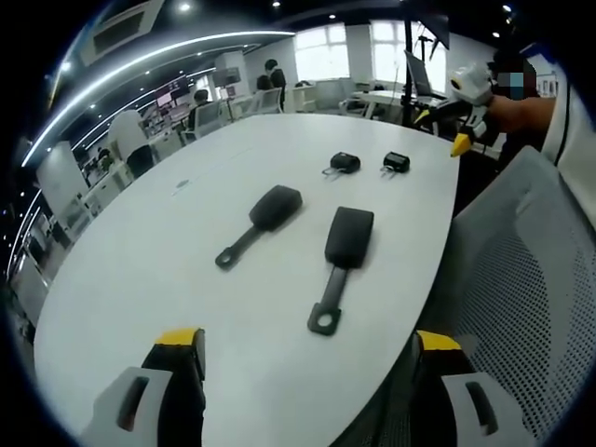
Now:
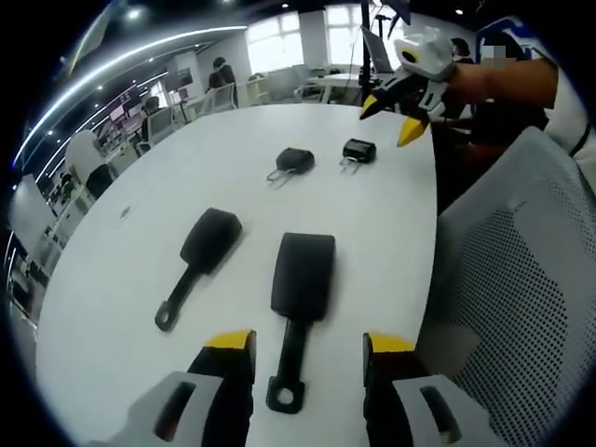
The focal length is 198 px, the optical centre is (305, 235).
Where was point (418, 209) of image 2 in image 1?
[437, 209]
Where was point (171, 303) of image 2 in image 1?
[234, 249]
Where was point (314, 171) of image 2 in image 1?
[359, 173]
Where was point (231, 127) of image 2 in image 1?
[286, 128]
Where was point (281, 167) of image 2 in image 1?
[334, 165]
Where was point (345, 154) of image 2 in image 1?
[385, 163]
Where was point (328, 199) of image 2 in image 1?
[369, 193]
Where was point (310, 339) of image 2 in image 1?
[349, 279]
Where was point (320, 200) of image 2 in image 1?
[363, 193]
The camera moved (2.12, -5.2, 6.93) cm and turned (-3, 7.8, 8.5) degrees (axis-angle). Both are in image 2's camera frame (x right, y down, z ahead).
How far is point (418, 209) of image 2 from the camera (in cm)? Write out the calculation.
Same point in image 1: (437, 209)
Lens distortion: too large to triangulate
Depth by eye ≈ 22.7 cm
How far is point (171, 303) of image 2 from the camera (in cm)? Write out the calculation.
Same point in image 1: (234, 249)
Lens distortion: too large to triangulate
Depth by eye ≈ 17.2 cm
